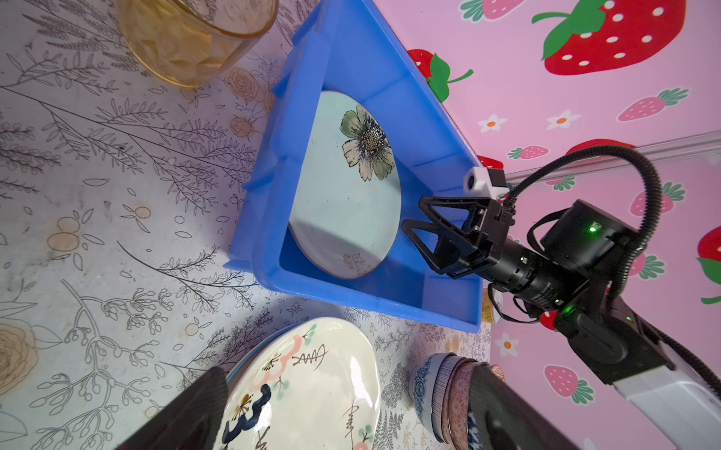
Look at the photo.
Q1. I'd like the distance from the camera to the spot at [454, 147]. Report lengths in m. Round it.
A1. The camera is 0.37 m from the spot at [454, 147].

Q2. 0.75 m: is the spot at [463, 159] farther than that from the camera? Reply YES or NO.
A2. NO

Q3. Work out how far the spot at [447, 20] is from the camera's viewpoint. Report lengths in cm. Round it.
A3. Roughly 43 cm from the viewpoint.

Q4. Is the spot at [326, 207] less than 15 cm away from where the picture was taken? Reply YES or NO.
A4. NO

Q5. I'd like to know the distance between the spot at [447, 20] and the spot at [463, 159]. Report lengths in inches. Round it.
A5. Close to 9 in.

